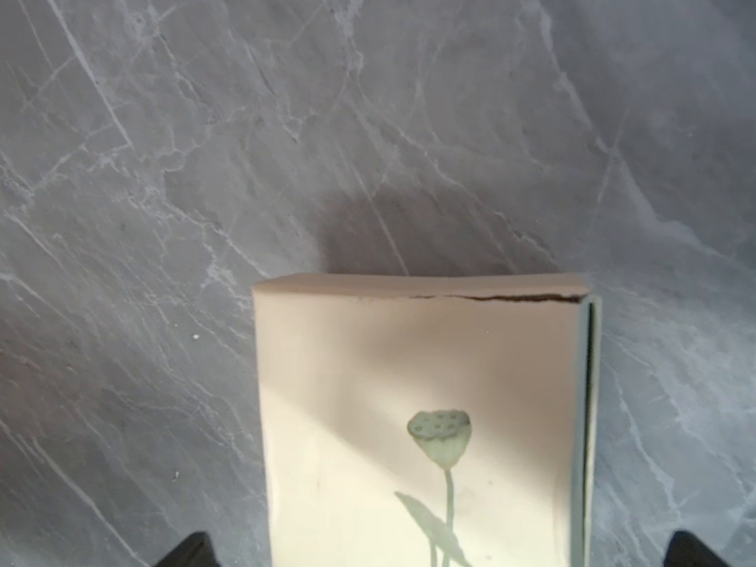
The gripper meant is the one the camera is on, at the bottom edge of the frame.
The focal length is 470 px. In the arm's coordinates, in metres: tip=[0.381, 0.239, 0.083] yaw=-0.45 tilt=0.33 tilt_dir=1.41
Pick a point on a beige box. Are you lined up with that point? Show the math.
Beige box: pixel (428, 384)
Going straight down, the gripper lands at: (450, 495)
Gap right in the picture ~ -0.006 m
Gap up in the picture ~ 0.026 m
Picture right, in the arm's axes = (cos(yaw), sin(yaw)) = (cos(-0.45), sin(-0.45)) = (0.900, -0.435)
Picture up, in the arm's axes = (-sin(yaw), cos(yaw)) = (0.435, 0.900)
Move = gap right * picture right + gap up * picture up = -0.006 * (0.900, -0.435) + 0.026 * (0.435, 0.900) = (0.006, 0.026) m
New position = tip + move = (0.381, 0.239) + (0.006, 0.026) = (0.387, 0.265) m
Length of the move = sqrt(0.006**2 + 0.026**2) = 0.027 m
Lined up (within 0.02 m)? 0.027 >= 0.02, so no
